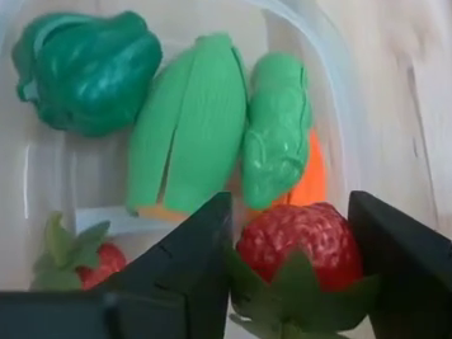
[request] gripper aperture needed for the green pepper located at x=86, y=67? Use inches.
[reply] 2.0 in
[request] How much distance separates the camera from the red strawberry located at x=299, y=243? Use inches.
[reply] 3.4 in
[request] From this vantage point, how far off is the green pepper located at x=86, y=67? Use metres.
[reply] 0.149 m
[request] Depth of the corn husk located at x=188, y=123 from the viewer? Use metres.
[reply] 0.159 m
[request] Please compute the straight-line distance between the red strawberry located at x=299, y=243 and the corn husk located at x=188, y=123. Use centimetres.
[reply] 8.6 cm
